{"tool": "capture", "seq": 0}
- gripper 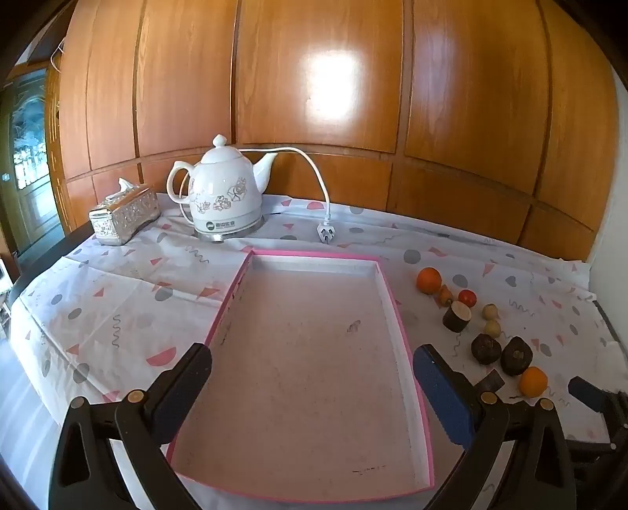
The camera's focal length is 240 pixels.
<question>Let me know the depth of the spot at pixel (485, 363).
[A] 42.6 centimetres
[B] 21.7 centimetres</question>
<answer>B</answer>
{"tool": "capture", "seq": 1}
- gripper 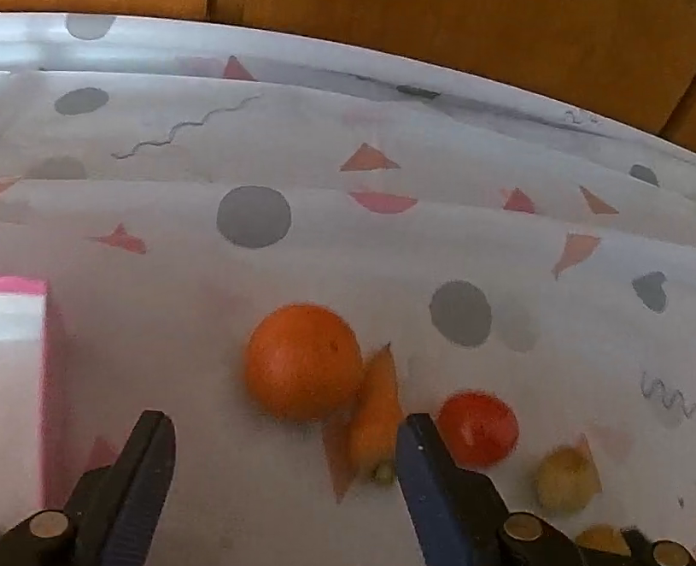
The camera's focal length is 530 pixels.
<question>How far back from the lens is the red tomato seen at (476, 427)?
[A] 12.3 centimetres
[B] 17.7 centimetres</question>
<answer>B</answer>
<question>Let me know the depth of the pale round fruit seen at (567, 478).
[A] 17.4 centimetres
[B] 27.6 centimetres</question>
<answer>A</answer>
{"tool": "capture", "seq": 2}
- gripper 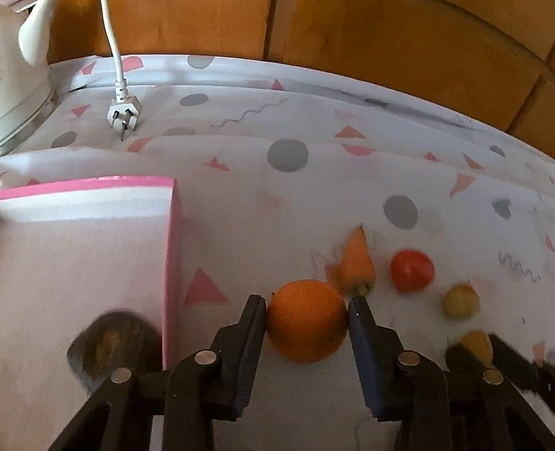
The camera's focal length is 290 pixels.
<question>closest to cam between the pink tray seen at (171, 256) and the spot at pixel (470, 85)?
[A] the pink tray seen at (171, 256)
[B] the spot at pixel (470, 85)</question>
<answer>A</answer>
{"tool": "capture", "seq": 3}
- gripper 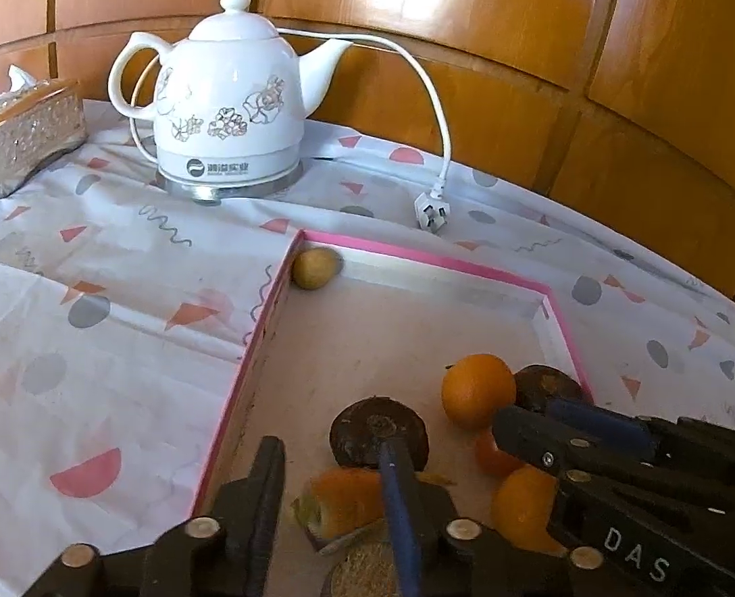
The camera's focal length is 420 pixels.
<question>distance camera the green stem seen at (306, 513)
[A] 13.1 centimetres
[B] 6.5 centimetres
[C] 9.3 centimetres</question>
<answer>A</answer>
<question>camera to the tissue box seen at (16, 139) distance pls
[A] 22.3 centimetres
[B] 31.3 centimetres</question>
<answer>B</answer>
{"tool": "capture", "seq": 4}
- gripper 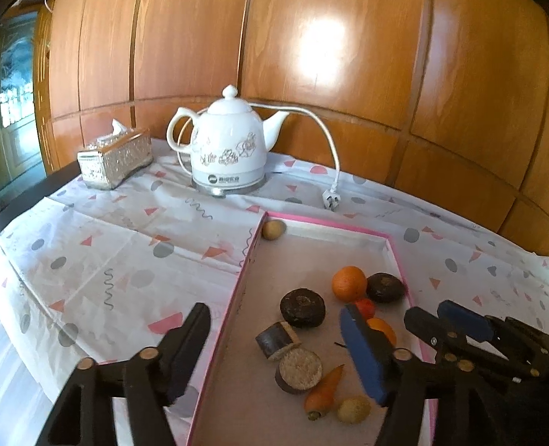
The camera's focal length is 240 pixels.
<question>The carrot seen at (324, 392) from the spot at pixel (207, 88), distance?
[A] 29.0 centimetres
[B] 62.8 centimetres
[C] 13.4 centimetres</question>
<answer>B</answer>
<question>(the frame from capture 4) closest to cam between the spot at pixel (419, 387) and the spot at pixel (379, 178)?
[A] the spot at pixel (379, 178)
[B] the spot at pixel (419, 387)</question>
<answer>B</answer>
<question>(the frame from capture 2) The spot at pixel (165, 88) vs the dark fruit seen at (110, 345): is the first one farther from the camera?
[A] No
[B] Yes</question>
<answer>B</answer>
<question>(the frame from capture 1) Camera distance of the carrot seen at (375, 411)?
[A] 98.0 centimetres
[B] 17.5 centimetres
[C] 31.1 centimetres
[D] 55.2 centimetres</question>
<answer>B</answer>
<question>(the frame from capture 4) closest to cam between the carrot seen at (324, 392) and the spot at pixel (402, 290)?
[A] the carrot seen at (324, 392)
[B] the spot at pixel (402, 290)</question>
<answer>A</answer>
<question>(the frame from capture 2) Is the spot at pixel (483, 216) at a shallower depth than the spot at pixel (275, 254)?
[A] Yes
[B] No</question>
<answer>B</answer>
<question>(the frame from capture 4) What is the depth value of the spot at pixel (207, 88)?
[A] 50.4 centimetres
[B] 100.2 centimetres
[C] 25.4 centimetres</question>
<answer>A</answer>
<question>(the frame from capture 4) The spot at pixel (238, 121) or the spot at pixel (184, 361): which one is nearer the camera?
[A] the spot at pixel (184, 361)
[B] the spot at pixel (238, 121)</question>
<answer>A</answer>
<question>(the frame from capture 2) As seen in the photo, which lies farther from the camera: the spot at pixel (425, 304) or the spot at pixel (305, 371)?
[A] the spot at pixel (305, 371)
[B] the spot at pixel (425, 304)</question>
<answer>B</answer>
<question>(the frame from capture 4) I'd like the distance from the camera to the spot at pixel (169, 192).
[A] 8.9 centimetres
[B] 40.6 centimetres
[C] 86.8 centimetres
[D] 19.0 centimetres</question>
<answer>B</answer>
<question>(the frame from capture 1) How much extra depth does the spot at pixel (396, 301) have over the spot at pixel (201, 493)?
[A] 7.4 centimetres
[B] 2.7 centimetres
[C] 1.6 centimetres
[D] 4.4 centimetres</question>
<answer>A</answer>
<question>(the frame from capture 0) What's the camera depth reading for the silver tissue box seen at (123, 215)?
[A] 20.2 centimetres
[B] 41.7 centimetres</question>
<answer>B</answer>
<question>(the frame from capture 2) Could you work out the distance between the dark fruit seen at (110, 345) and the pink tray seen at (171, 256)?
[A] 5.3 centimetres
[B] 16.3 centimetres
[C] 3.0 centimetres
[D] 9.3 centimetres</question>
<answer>A</answer>
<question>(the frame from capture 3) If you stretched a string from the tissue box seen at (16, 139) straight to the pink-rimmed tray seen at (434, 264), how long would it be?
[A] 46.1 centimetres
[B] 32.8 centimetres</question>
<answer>A</answer>
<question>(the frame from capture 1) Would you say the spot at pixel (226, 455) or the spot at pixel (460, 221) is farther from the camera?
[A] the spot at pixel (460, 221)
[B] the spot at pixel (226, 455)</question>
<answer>A</answer>
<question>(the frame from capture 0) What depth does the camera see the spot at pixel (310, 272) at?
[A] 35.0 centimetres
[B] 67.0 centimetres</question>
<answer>A</answer>
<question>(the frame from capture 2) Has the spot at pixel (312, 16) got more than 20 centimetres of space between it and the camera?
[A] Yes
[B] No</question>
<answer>A</answer>
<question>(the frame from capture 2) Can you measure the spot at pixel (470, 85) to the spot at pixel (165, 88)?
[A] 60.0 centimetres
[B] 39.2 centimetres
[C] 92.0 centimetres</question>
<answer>B</answer>
